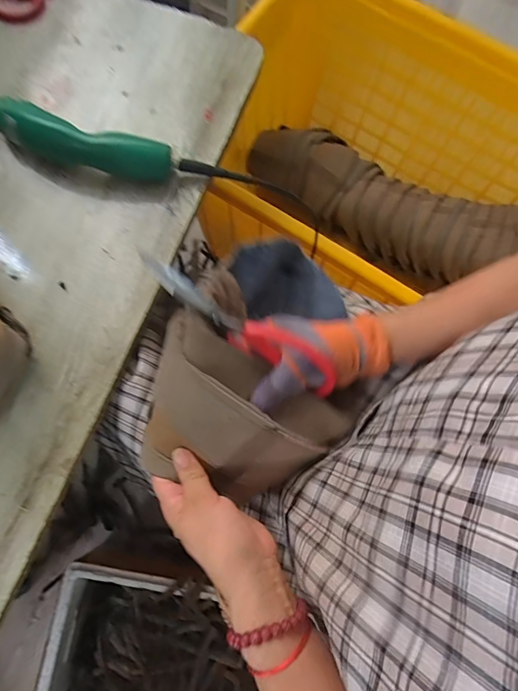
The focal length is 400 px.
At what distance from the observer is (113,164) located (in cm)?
44.5

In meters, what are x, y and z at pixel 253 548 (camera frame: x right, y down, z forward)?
(-0.004, 0.148, 0.284)

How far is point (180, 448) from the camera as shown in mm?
325

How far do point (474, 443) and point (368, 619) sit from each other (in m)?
0.105

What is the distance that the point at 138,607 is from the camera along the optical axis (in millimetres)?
658

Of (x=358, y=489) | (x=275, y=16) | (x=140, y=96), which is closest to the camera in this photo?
(x=358, y=489)

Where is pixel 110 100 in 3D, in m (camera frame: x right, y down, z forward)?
(-0.181, -0.295, 0.495)

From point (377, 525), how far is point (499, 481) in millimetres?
76

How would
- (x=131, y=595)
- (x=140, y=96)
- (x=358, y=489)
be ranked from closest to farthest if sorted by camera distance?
(x=358, y=489) → (x=140, y=96) → (x=131, y=595)

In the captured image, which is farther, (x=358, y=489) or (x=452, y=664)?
(x=358, y=489)

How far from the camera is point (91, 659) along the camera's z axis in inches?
26.26

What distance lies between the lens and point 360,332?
35.6 centimetres

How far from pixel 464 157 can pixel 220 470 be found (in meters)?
0.878

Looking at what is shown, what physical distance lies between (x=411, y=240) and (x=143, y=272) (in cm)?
67.4

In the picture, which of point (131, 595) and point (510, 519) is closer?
point (510, 519)

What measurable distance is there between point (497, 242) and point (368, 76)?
433mm

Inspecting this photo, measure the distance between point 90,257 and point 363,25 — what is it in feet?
2.453

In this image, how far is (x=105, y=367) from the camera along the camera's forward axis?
0.400 metres

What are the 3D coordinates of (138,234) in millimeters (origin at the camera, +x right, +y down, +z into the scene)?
(-133, -120, 440)

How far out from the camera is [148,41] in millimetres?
533

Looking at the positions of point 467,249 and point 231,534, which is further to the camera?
point 467,249

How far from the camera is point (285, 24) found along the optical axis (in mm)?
858

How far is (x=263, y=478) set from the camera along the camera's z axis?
1.121ft
